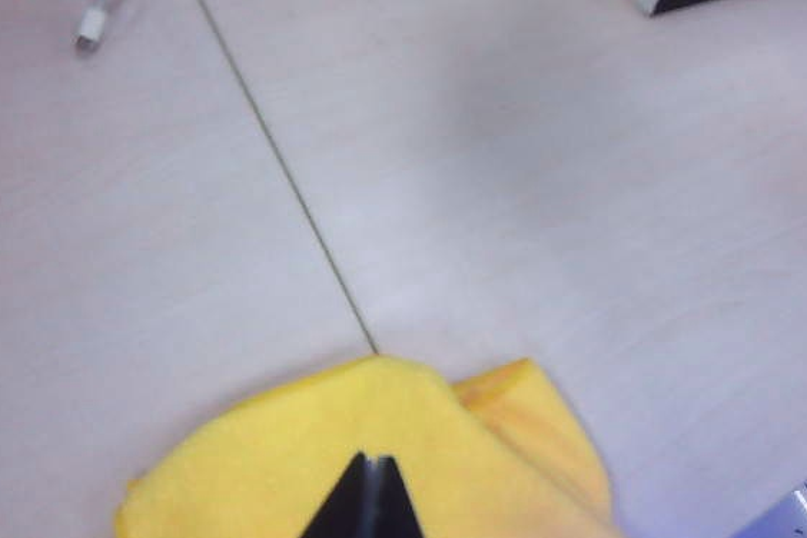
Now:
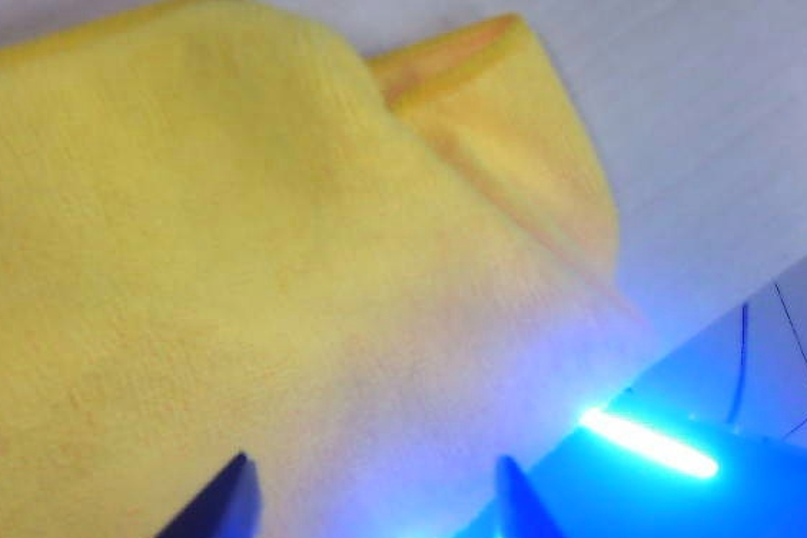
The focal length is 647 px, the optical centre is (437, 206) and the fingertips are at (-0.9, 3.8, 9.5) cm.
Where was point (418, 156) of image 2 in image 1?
[482, 437]
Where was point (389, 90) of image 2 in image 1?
[463, 401]
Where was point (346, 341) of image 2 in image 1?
out of view
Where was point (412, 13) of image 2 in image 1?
[473, 359]
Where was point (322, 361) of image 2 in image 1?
out of view
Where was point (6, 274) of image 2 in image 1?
[264, 498]
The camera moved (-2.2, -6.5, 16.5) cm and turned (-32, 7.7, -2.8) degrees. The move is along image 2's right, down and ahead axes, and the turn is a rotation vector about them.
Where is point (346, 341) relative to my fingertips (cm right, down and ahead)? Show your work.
Match in image 1: out of view, so can't triangulate
Depth ≈ 19.0 cm
Right of the camera = (x - centre x) × depth / focal length = (346 - 437) × 19.0 / 647 = -2.7 cm
Down from the camera = (y - centre y) × depth / focal length = (341 - 206) × 19.0 / 647 = 4.0 cm
From the fingertips = (right, down, depth) - fingertips = (-2.7, 4.0, 19.0) - (-0.9, 3.8, 9.5) = (-1.8, 0.2, 9.5) cm
Would the fingertips close on that exact spot? no
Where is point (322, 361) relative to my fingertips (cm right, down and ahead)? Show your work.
Match in image 1: out of view, so can't triangulate
Depth ≈ 18.8 cm
Right of the camera = (x - centre x) × depth / focal length = (322 - 437) × 18.8 / 647 = -3.3 cm
Down from the camera = (y - centre y) × depth / focal length = (361 - 206) × 18.8 / 647 = 4.5 cm
From the fingertips = (right, down, depth) - fingertips = (-3.3, 4.5, 18.8) - (-0.9, 3.8, 9.5) = (-2.4, 0.7, 9.3) cm
Would the fingertips close on that exact spot? no
